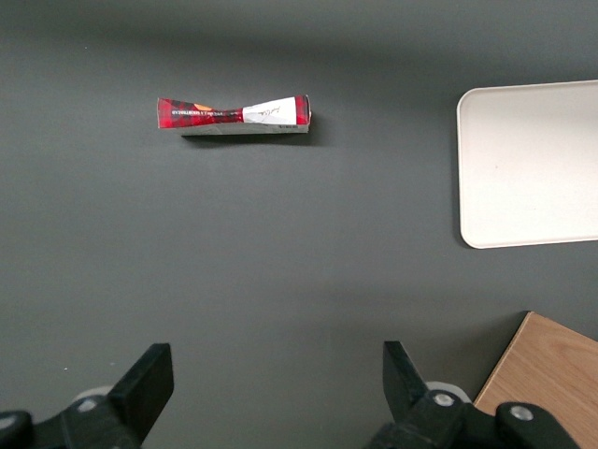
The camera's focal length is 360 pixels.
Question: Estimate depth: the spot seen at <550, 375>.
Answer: The distance from the camera to the spot seen at <550, 375> comes out to 54.3 cm.

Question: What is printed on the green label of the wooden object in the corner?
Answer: It has no green label in view; only plain wood shows.

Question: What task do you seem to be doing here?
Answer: Unclear, but perhaps picking up the small box.

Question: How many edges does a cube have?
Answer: Twelve

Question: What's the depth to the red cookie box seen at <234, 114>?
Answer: The red cookie box seen at <234, 114> has a depth from the camera of 49.2 cm.

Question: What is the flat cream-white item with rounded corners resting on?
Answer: It is resting on a plain dark grey surface.

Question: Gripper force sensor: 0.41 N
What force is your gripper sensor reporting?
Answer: 0.41 N

